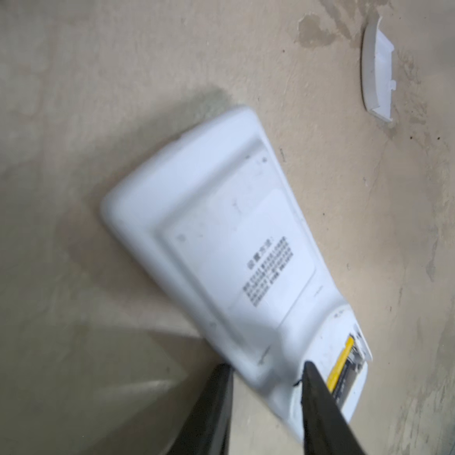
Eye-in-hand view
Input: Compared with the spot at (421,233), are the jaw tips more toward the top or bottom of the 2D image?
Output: bottom
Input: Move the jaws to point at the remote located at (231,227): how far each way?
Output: left by 0.010 metres; up by 0.051 metres
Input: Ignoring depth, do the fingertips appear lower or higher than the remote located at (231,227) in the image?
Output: lower
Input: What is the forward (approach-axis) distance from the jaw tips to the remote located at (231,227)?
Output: 0.011 metres
